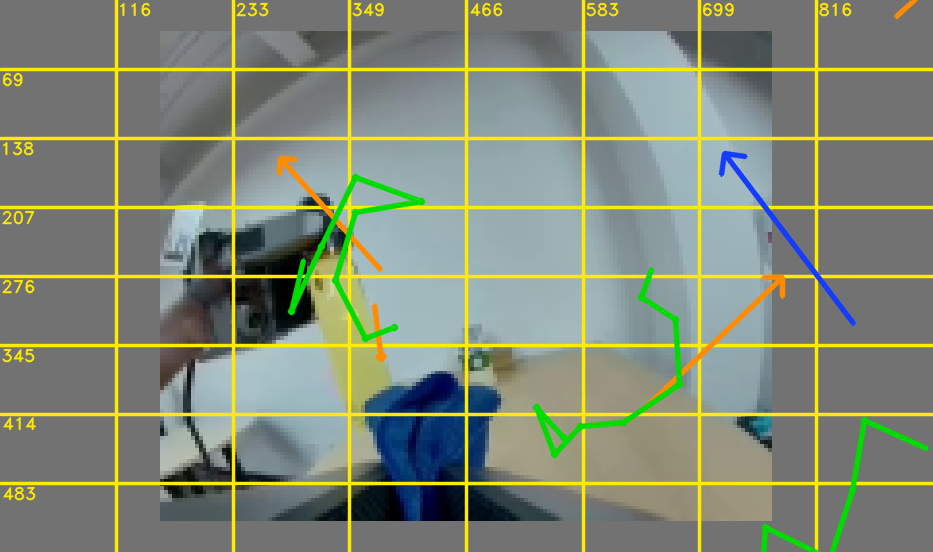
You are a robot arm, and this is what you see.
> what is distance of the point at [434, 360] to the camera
112.3 cm
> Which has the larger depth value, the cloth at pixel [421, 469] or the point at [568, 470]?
the point at [568, 470]
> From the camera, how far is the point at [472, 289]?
113.6 cm
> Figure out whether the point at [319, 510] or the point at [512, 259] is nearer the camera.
the point at [319, 510]
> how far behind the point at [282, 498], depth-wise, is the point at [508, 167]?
112.1 cm
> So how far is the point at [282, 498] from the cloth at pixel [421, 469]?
5.4 cm
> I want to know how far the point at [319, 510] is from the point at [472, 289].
109.7 cm
